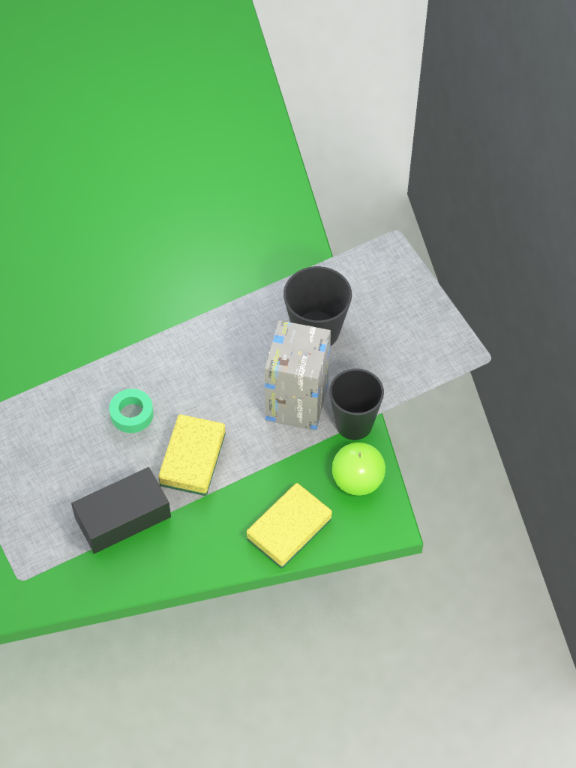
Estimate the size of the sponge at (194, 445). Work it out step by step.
True span: about 9.9 cm
Opposite edges: (181, 490), (202, 419)
Apparent span = sqrt((202 - 181)^2 + (490 - 419)^2) = 74 px
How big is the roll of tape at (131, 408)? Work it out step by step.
True span: about 6.0 cm
Opposite edges: (131, 388), (131, 432)
Apparent span = 432 - 388 = 44 px
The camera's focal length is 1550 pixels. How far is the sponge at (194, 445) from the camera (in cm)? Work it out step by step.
Distance = focal length * true span / apparent span = 1550 * 9.9 / 74 = 207.4 cm
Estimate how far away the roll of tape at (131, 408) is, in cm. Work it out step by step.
Distance = focal length * true span / apparent span = 1550 * 6.0 / 44 = 211.4 cm
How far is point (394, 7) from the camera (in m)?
3.450
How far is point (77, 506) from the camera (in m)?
1.917
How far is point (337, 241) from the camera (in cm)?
310.7
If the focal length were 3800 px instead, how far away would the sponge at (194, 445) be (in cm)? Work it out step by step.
Distance = focal length * true span / apparent span = 3800 * 9.9 / 74 = 508.4 cm
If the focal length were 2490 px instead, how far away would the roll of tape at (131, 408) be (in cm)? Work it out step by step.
Distance = focal length * true span / apparent span = 2490 * 6.0 / 44 = 339.5 cm
